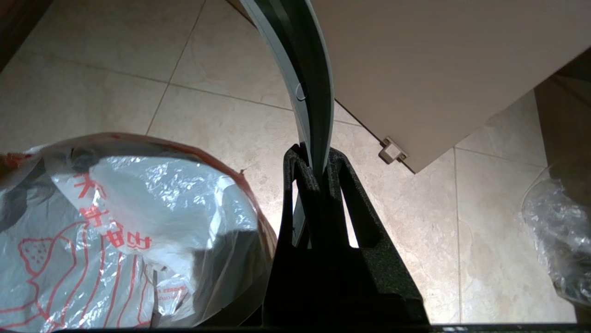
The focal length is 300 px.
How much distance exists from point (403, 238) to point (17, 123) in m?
0.757

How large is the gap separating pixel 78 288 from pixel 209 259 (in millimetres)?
117

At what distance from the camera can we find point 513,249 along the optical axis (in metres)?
0.557

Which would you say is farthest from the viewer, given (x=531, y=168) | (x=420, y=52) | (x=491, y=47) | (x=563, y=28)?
(x=531, y=168)

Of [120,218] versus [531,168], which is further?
[531,168]

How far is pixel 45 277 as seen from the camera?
0.813ft

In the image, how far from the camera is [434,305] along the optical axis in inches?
19.81

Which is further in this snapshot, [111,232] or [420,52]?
[420,52]

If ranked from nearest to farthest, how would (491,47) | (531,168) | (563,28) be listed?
(563,28) → (491,47) → (531,168)

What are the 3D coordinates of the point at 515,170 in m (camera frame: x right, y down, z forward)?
(0.471, 0.006, 0.626)

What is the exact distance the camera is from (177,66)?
2.087 ft

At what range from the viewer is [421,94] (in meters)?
0.467

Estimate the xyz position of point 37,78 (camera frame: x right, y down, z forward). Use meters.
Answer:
(-0.526, -0.182, 0.598)

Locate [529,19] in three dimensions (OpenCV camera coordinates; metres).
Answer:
(0.249, -0.158, 0.311)

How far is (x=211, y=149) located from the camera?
572mm

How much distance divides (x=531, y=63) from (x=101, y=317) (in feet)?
1.671

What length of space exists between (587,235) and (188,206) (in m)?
0.660

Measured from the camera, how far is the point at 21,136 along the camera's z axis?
548 mm

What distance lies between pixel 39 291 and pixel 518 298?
68.4 cm

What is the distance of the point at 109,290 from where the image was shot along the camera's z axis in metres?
0.265

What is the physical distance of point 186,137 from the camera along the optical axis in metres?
0.576

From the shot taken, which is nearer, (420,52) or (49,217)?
(49,217)

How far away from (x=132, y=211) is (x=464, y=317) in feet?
1.807
